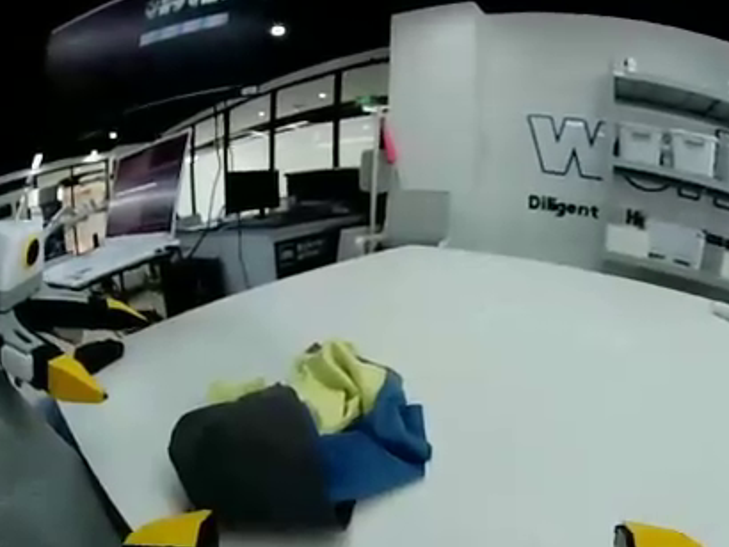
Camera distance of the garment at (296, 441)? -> Along the camera's viewing axis, the garment at (296, 441) is 21 cm out.
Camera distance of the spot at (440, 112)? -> Along the camera's viewing axis, the spot at (440, 112) is 269 cm out.
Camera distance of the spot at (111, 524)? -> Along the camera's viewing axis, the spot at (111, 524) is 19 cm out.
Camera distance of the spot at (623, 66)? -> Along the camera's viewing axis, the spot at (623, 66) is 159 cm out.
